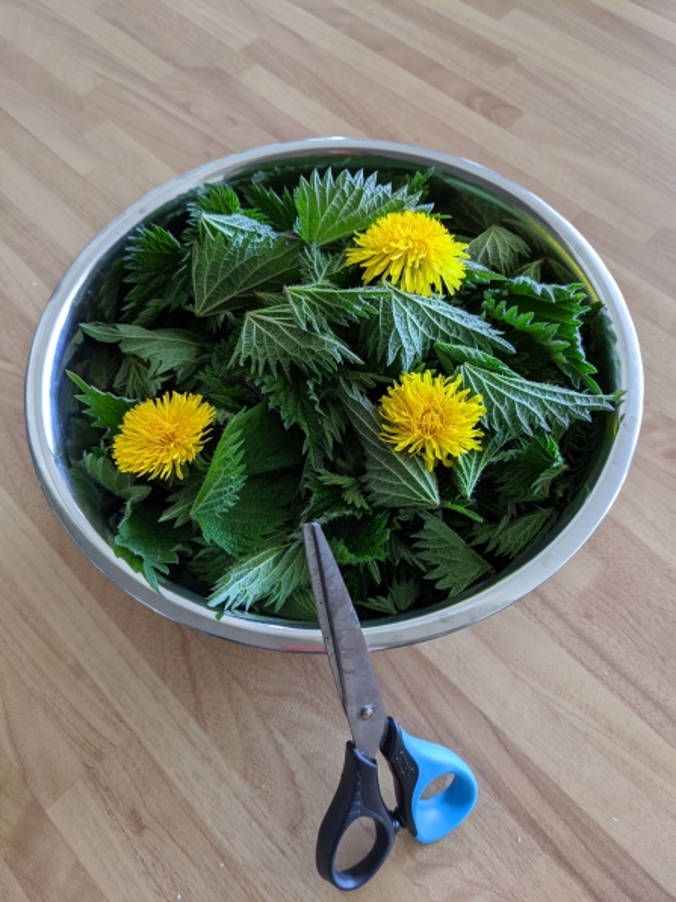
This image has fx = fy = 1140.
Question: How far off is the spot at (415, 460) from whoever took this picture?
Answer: Approx. 20.5 in

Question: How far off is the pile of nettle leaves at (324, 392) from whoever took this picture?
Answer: Approx. 21.1 in

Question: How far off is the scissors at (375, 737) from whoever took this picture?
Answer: Approx. 19.4 in

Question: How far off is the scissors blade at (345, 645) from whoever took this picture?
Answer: Approx. 18.9 in

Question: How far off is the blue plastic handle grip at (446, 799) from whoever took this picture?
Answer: Approx. 21.8 in

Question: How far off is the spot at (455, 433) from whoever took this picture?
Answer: Approx. 20.2 in

